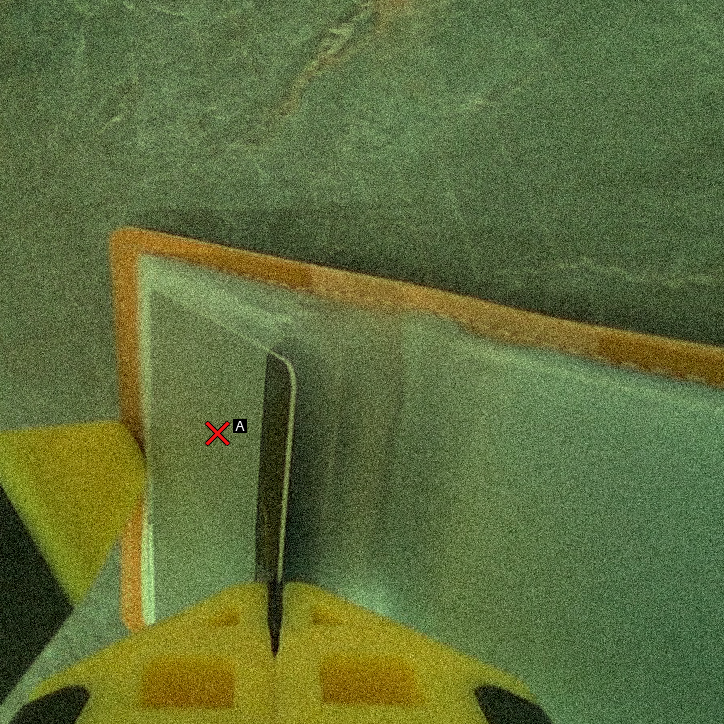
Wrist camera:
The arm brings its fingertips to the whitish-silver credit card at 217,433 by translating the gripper 0.012 m left, 0.014 m up and 0.030 m forward.
